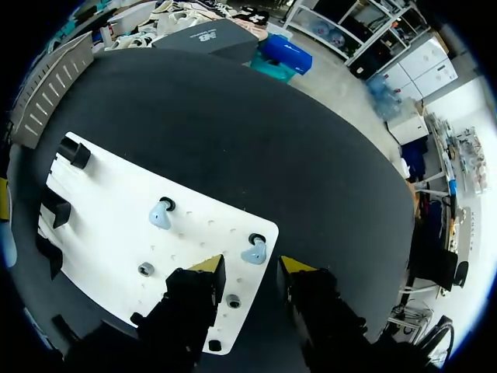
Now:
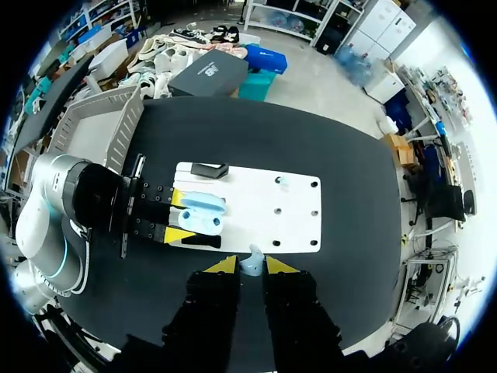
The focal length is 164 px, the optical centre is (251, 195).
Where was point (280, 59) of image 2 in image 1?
[306, 59]
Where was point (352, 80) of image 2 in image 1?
[377, 110]
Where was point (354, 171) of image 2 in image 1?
[360, 224]
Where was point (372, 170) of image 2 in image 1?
[386, 227]
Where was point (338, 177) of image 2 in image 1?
[325, 231]
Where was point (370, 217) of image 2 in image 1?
[354, 306]
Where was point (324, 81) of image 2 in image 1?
[348, 103]
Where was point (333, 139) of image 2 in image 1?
[340, 153]
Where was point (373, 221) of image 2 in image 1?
[356, 311]
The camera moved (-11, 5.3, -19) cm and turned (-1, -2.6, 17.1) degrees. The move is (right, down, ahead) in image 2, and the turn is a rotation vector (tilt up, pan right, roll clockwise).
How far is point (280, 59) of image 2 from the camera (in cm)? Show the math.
Same point in image 1: (306, 59)
Lens distortion: too large to triangulate
Estimated depth ≈ 91.1 cm
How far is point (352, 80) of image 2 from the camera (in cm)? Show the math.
Same point in image 1: (377, 110)
Lens distortion: too large to triangulate
Estimated depth ≈ 171.9 cm
